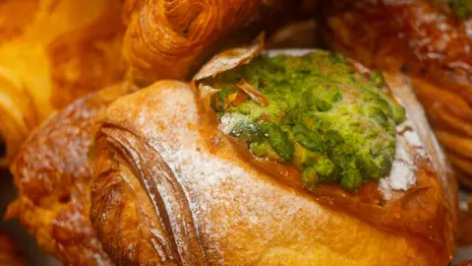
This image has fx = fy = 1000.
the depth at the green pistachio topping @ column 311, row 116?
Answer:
around 28.1 cm
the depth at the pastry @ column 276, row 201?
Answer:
around 26.9 cm
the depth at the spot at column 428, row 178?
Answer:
around 28.8 cm
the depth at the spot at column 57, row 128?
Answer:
around 34.0 cm
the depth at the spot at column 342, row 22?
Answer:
around 34.6 cm
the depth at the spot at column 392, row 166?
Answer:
around 28.4 cm
